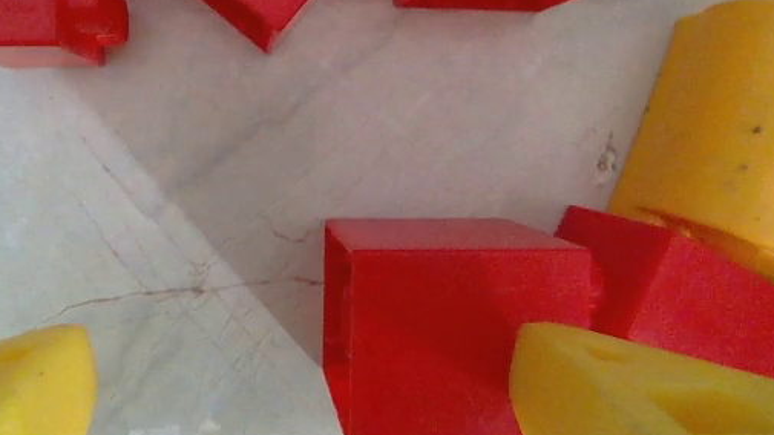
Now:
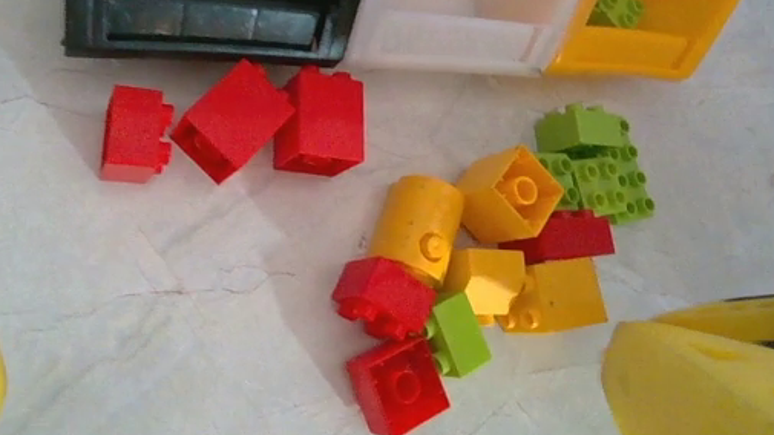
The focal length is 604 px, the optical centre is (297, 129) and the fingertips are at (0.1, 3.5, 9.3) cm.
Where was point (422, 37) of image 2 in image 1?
out of view
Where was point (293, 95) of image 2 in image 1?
out of view
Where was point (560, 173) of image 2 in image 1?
out of view
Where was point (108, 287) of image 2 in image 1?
[51, 289]
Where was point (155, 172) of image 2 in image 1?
[106, 45]
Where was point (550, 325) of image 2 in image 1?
out of view
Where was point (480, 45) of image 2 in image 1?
out of view
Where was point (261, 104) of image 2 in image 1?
out of view
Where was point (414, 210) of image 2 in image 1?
[762, 96]
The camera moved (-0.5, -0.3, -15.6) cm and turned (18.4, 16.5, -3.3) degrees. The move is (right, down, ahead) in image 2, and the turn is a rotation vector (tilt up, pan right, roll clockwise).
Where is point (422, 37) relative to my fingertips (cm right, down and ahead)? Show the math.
Same point in image 1: out of view, so can't triangulate
Depth by eye ≈ 28.5 cm
Right of the camera = (x − centre x) × depth / focal length = (422 − 297) × 28.5 / 604 = 5.9 cm
Down from the camera = (y − centre y) × depth / focal length = (37 − 129) × 28.5 / 604 = -4.3 cm
From the fingertips = (right, down, depth) − fingertips = (5.9, -4.3, 28.5) − (0.1, 3.5, 9.3) = (5.8, -7.8, 19.2) cm
Would closing now pinch that exact spot? no
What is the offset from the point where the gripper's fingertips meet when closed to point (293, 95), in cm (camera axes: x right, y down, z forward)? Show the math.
Same point in image 1: out of view, so can't triangulate
Depth by eye ≈ 26.7 cm
Right of the camera = (x − centre x) × depth / focal length = (293 − 297) × 26.7 / 604 = -0.2 cm
Down from the camera = (y − centre y) × depth / focal length = (95 − 129) × 26.7 / 604 = -1.5 cm
From the fingertips = (right, down, depth) − fingertips = (-0.2, -1.5, 26.7) − (0.1, 3.5, 9.3) = (-0.3, -5.0, 17.4) cm
Would closing now pinch that exact spot? no
